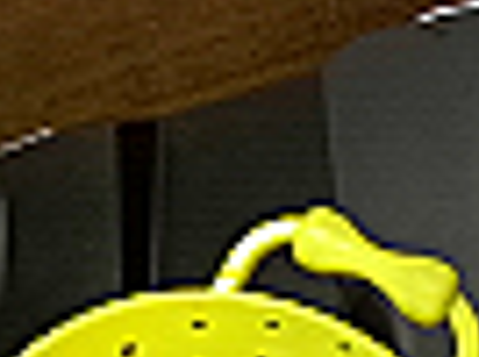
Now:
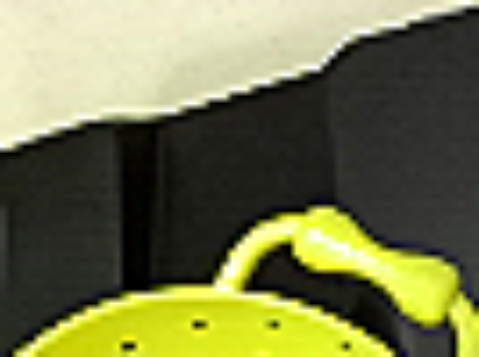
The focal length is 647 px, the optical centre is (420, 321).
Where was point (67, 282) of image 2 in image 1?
[67, 282]
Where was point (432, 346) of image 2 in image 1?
[431, 345]
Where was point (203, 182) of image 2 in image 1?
[202, 182]
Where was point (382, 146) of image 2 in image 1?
[380, 146]
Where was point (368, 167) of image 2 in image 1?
[366, 167]
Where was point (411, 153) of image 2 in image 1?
[409, 153]
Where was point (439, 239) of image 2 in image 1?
[435, 239]
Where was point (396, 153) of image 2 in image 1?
[395, 153]
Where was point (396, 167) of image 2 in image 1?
[395, 167]
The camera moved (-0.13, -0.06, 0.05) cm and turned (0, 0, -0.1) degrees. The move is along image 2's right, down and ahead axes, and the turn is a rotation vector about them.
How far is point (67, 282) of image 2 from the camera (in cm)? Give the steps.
In image 1: (67, 282)
Lens distortion: small
With the camera's turn undone = (67, 282) rotated by (0, 0, 0.1) degrees = (67, 281)
Shift in y = 281 − 282 = -1 px, too small to triangulate
Estimated depth ≈ 53.7 cm
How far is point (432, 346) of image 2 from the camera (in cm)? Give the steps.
In image 1: (431, 345)
Lens distortion: small
With the camera's turn undone = (431, 345) rotated by (0, 0, 0.1) degrees = (431, 345)
Shift in x = 431 − 432 = -1 px, too small to triangulate
Estimated depth ≈ 42.5 cm
